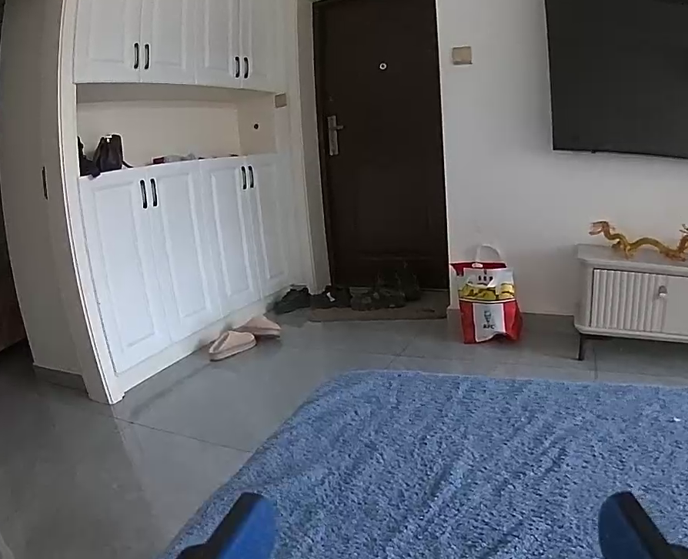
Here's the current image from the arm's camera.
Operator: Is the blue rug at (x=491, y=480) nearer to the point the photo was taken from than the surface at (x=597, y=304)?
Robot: yes
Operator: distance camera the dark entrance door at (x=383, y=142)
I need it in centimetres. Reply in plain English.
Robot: From the lens, the dark entrance door at (x=383, y=142) is about 279.4 cm away.
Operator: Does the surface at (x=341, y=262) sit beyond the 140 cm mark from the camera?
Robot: yes
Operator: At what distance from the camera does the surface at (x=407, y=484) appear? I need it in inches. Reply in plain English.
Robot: The surface at (x=407, y=484) has a depth from the camera of 15.7 in.
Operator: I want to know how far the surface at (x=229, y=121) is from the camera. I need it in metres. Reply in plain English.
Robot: The distance between the lens and the surface at (x=229, y=121) is 2.811 m.
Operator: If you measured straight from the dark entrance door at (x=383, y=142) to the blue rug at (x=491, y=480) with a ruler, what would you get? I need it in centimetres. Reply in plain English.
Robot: As the crow flies, the dark entrance door at (x=383, y=142) to the blue rug at (x=491, y=480) is 262.0 cm.
